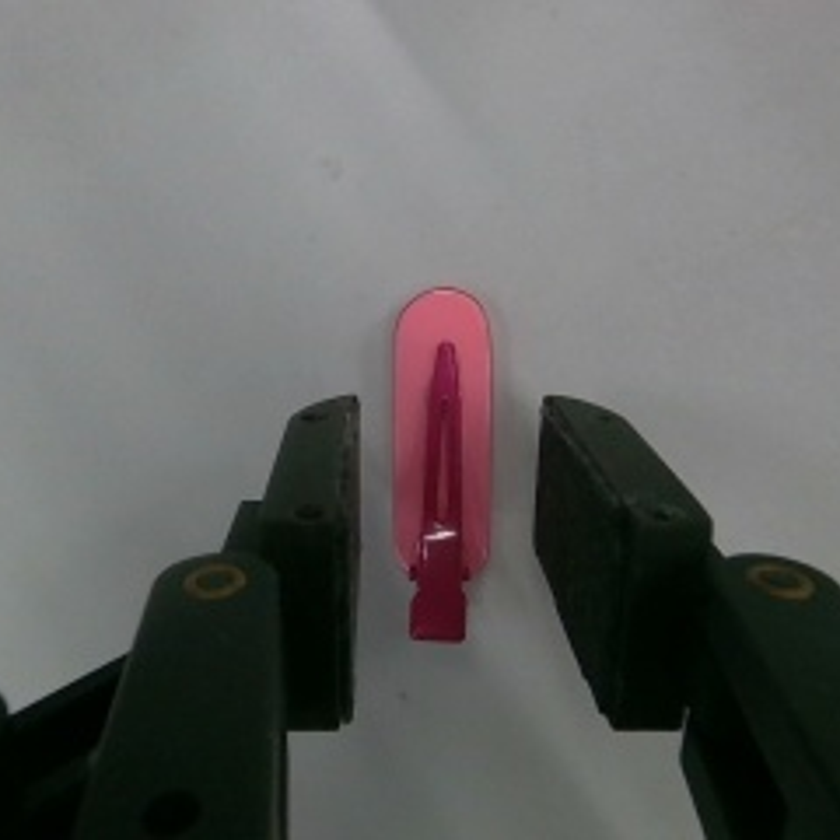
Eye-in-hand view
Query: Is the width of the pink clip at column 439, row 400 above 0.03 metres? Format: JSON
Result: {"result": false}
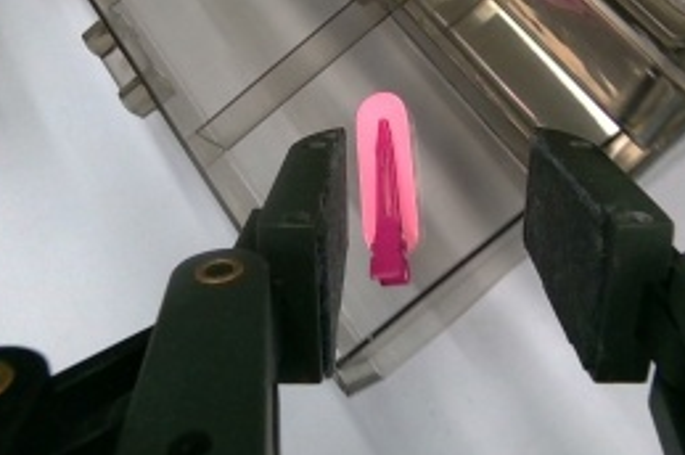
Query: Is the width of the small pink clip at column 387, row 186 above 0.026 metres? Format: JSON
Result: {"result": false}
